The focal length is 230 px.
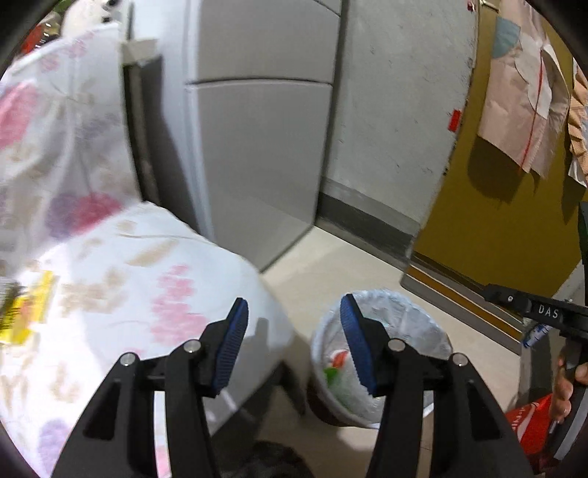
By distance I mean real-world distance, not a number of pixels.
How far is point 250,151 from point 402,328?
50.9 centimetres

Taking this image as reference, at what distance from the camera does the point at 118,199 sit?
11.05 inches

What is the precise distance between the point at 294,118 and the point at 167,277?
0.533 metres

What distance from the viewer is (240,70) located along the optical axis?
32.6cm

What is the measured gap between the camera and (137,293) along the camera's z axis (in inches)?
6.08

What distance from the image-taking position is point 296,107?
0.512 m

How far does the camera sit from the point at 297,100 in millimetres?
502

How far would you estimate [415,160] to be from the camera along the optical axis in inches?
25.98

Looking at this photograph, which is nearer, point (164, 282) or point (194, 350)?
point (194, 350)

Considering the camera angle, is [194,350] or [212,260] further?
[212,260]

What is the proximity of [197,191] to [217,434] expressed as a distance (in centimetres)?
45.0

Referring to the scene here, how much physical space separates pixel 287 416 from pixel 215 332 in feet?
1.722

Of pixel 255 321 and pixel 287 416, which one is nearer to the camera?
pixel 255 321

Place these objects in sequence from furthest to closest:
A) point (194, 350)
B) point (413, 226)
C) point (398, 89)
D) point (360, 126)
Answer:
point (413, 226)
point (360, 126)
point (398, 89)
point (194, 350)

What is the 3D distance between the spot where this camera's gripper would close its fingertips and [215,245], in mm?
111

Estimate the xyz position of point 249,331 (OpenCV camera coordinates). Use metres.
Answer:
(-0.029, 0.056, 0.142)

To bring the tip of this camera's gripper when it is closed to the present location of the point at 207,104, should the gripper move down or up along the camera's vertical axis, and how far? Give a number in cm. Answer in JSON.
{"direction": "up", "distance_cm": 28.7}

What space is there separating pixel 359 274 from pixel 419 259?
0.275 m

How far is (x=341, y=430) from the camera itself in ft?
1.385

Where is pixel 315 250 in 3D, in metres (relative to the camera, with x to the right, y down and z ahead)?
(0.086, 0.008, 0.893)

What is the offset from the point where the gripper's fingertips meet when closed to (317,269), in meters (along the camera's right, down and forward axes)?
(0.088, 0.042, 0.694)

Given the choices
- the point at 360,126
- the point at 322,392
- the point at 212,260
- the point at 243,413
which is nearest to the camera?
the point at 243,413

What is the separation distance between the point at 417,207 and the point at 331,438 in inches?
31.39

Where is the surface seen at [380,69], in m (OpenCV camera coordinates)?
(0.289, -0.593, 0.533)

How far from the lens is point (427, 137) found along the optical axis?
0.587 meters

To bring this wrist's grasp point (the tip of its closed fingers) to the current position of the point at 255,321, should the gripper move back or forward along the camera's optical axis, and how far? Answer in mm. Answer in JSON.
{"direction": "forward", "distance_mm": 19}

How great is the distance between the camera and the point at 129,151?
262mm
